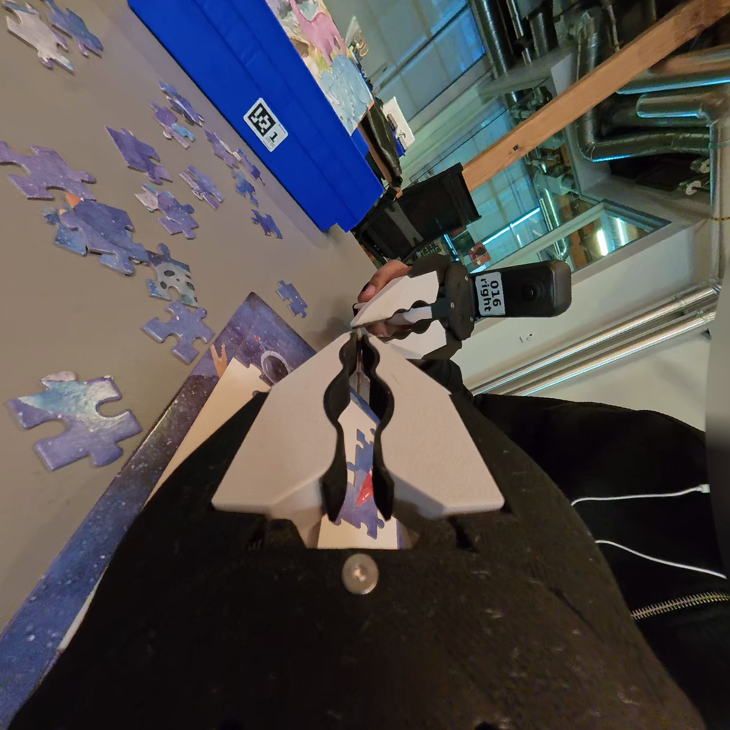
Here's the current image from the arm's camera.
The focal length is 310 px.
Compute the depth of point (363, 258) in camera coordinates. Answer in meters. Round it. Answer: 0.6 meters.
How far back from the lens is point (582, 392), in meters? Round it. Answer: I'd say 2.7 meters.
Estimate the camera's range to point (573, 72). Answer in meters. Round it. Answer: Maybe 3.1 meters.
Tell me the distance from the camera to point (595, 270). Answer in meters. Round it. Answer: Somewhere near 2.7 meters.
Tell me how far into the scene point (619, 95) sits, measured from the camera. Answer in meters. Round it. Answer: Somewhere near 2.8 meters.
Check if point (197, 451) is closer to camera than point (268, 319). (yes/no) Answer: yes
